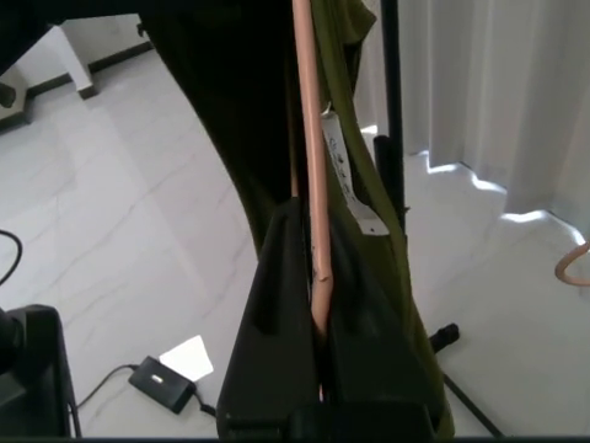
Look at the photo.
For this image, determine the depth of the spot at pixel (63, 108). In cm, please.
335.0 cm
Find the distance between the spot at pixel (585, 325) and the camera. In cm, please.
110.9 cm
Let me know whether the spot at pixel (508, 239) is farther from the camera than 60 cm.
Yes
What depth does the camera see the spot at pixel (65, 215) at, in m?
2.056 m
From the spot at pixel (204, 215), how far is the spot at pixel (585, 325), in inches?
56.2 in
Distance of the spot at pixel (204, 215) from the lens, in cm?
181.8 cm
